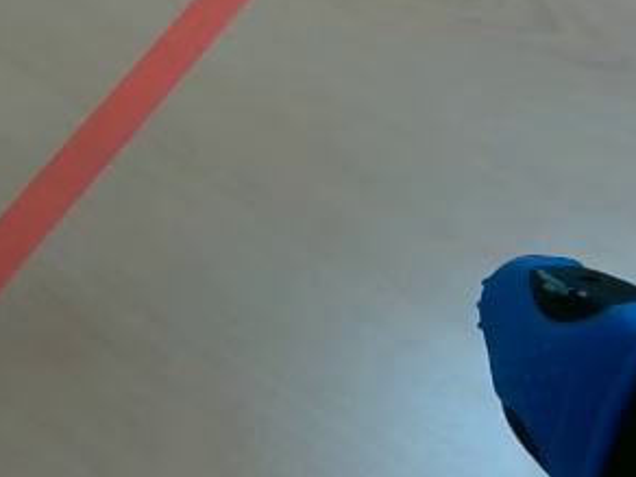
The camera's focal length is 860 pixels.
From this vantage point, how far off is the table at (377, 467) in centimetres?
That's 28.9 cm.
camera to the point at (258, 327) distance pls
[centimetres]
Approximately 30.7 cm.
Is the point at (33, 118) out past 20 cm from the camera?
Yes
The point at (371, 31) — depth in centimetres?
The point at (371, 31) sits about 37.4 cm away.
